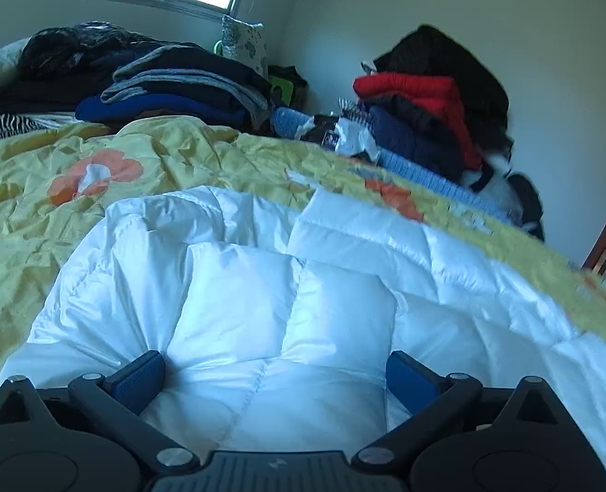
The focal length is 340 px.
<question>What is the Euclidean distance between point [260, 344] and point [349, 189]? In metres, please. Answer in JSON.</question>
<answer>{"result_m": 0.342}</answer>
<question>Guess how far point [497, 70] is from the lens. In metres, please. Answer in JSON.</question>
<answer>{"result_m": 1.620}</answer>
<question>What is the direct line distance between point [497, 70] and point [348, 60]? In metres, please. Answer in JSON.</question>
<answer>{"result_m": 1.006}</answer>
<question>Range to point [274, 276]? In metres, please. Answer in JSON.</question>
<answer>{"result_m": 0.146}</answer>
